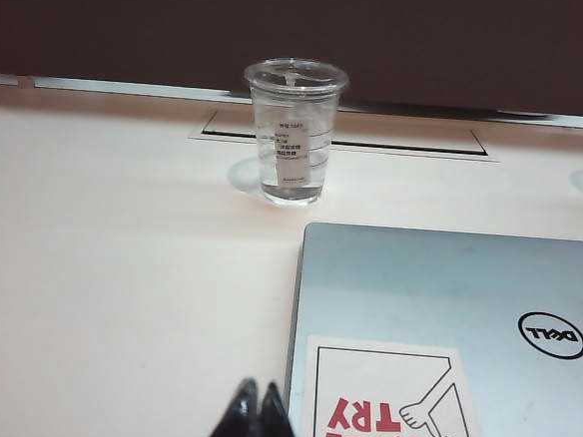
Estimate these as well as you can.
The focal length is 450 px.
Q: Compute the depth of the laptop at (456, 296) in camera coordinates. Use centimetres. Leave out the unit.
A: 31.4
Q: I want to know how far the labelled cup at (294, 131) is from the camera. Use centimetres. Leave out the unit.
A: 40.5
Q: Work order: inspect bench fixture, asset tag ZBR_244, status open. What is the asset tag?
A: The asset tag is ZBR_244.
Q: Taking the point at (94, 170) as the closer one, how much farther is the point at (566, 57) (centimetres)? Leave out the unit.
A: 11.7
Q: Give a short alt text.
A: Clear plastic cup and closed laptop on a white desk
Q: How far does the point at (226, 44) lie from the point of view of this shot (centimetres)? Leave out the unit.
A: 66.1
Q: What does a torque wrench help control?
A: How tightly a fastener is turned
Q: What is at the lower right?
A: A closed Dell laptop
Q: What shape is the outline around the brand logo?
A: The outline around the logo is an oval.
